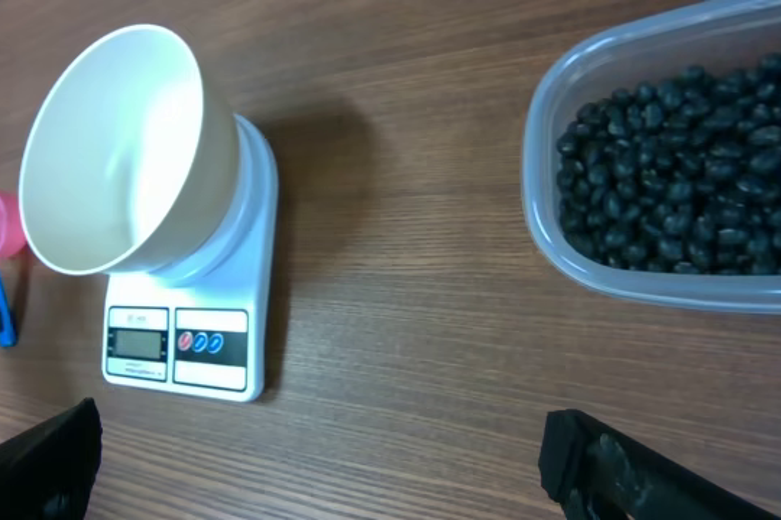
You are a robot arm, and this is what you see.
The black beads at pixel (681, 172) sits 19.0 cm from the gripper's fingertips.
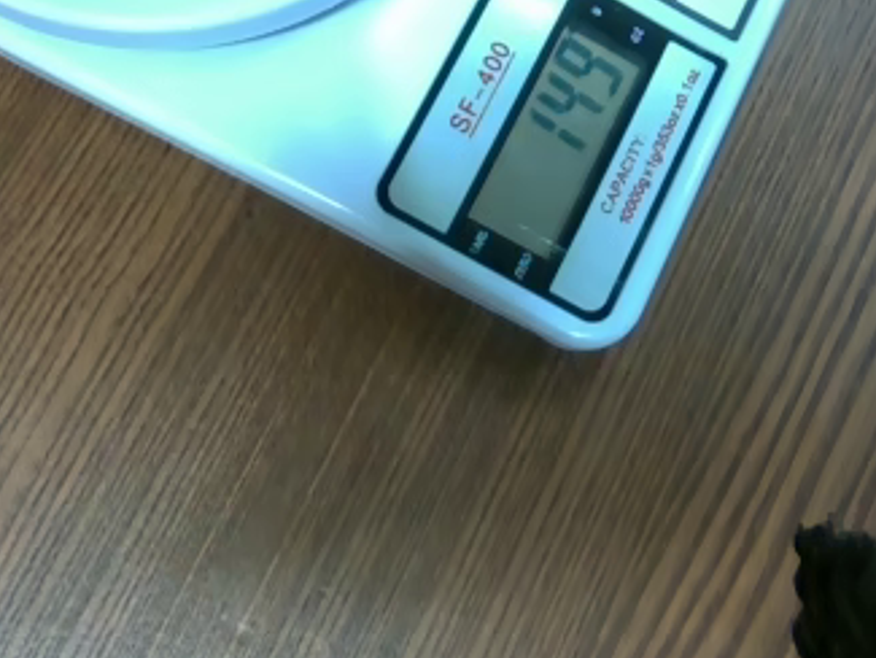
The scale at pixel (354, 68) sits 11.6 cm from the gripper's fingertips.
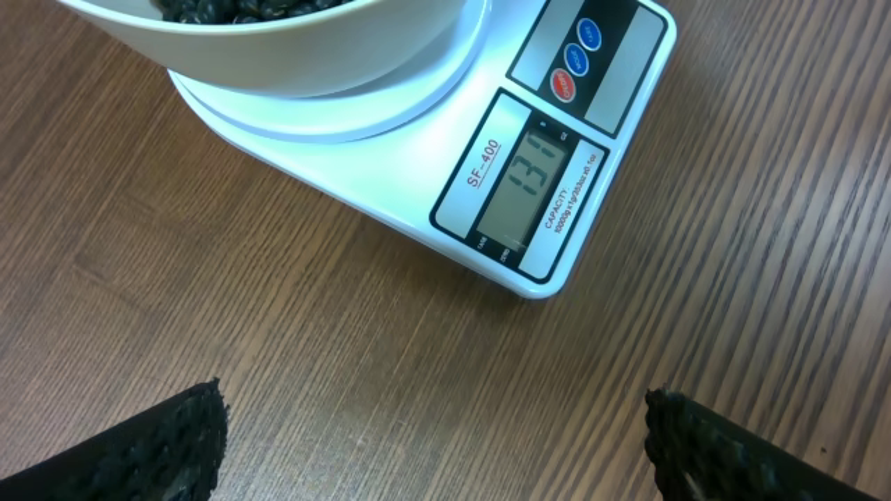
The bowl at pixel (322, 63) sits 9.7 cm from the gripper's fingertips.
